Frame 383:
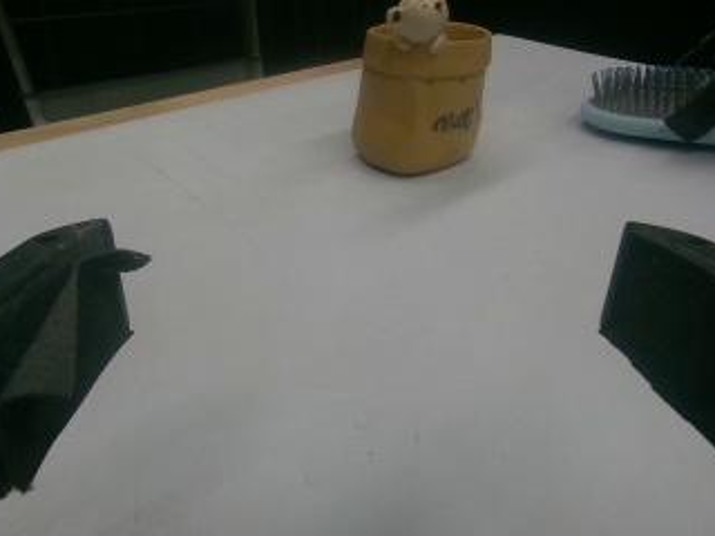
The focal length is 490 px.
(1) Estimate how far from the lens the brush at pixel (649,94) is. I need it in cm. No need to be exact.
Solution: About 52 centimetres.
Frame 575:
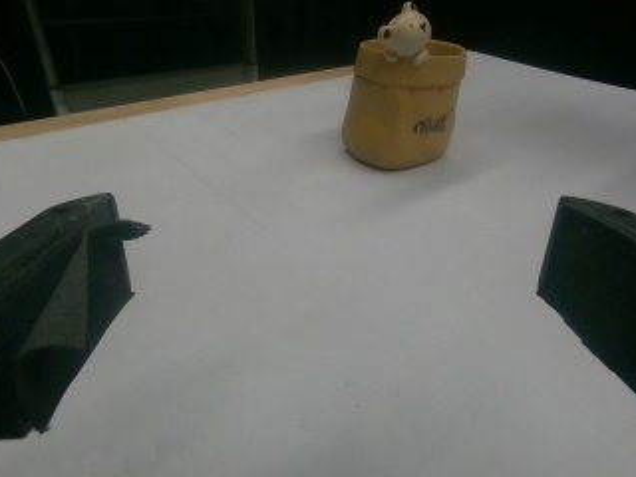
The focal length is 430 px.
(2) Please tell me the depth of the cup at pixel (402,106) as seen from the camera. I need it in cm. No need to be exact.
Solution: 39 centimetres, roughly.
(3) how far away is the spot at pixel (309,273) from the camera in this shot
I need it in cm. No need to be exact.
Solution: It's about 30 centimetres away.
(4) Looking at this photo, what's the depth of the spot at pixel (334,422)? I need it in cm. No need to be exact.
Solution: About 21 centimetres.
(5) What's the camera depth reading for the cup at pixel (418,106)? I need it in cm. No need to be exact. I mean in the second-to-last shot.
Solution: 39 centimetres from the camera.
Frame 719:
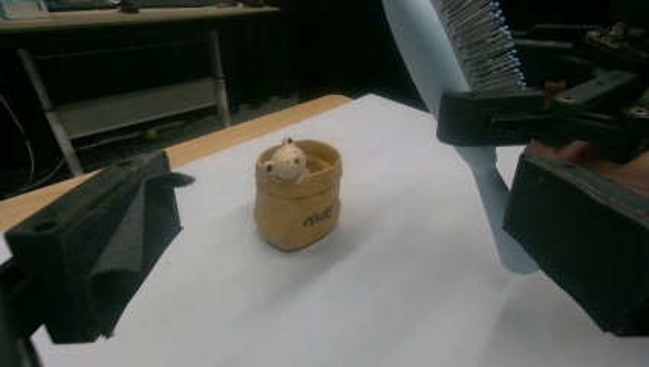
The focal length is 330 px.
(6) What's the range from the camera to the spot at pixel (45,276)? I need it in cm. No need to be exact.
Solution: It's roughly 5 centimetres from the lens.
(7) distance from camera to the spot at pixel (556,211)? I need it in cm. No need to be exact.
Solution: I'd estimate 8 centimetres.
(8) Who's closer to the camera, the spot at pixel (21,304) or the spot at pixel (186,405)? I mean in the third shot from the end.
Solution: The spot at pixel (21,304) is closer.
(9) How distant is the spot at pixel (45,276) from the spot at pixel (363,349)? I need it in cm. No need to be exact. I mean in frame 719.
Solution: Somewhere around 27 centimetres.
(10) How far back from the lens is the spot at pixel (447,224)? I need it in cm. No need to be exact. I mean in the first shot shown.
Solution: The depth is 36 centimetres.
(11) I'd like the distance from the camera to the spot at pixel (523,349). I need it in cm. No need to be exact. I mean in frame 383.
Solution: 26 centimetres.
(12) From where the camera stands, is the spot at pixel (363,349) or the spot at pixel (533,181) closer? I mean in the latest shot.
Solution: The spot at pixel (533,181).
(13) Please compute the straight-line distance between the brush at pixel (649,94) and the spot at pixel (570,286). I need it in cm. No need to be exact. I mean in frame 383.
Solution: approx 34 centimetres
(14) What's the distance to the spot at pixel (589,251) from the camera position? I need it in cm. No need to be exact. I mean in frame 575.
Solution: About 8 centimetres from the camera.
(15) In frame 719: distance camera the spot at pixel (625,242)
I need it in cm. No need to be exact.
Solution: 6 centimetres or so.
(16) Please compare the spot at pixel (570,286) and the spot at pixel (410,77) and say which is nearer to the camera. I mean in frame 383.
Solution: The spot at pixel (570,286) is closer to the camera.
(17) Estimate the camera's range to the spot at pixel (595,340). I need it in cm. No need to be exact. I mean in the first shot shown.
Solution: Roughly 27 centimetres.
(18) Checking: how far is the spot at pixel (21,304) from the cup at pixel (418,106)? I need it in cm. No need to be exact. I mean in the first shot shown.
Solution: Estimated: 36 centimetres.
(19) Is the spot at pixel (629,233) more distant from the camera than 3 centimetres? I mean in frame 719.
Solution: Yep
